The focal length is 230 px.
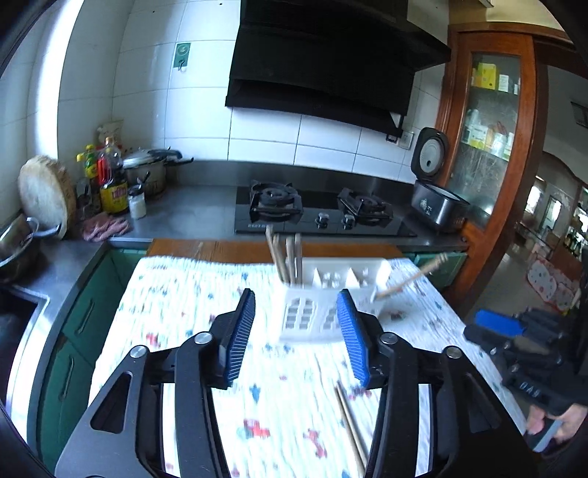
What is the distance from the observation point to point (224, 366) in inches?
2.70

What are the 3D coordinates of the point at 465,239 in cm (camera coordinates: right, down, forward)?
(89.9, 1.0, 96.9)

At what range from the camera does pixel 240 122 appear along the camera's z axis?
0.935 m

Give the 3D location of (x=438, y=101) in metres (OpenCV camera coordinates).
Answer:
(0.885, -0.852, 1.021)

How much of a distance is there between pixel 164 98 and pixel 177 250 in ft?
2.559

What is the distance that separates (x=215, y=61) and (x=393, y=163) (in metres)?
1.099

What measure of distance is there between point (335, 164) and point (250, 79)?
612 mm

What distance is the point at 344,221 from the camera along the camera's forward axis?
866 mm

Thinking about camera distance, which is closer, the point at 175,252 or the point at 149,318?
the point at 149,318

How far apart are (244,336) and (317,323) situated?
272 mm

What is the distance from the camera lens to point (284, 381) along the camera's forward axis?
0.983 ft

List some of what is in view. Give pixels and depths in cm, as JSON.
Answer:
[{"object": "wooden-handled utensil", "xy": [414, 277], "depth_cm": 28.4}, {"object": "cloth-covered table", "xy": [191, 304], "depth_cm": 40.2}, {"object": "rice cooker", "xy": [434, 192], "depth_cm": 93.2}, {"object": "gas hob", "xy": [320, 213], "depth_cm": 83.4}, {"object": "white slotted utensil caddy", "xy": [323, 297], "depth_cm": 31.1}]

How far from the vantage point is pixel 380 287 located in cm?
38.3

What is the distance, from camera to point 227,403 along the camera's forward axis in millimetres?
250

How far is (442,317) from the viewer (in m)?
0.457

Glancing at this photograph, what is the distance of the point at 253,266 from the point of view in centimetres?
54.0

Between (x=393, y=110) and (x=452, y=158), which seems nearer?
(x=393, y=110)

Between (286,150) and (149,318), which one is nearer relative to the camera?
(149,318)
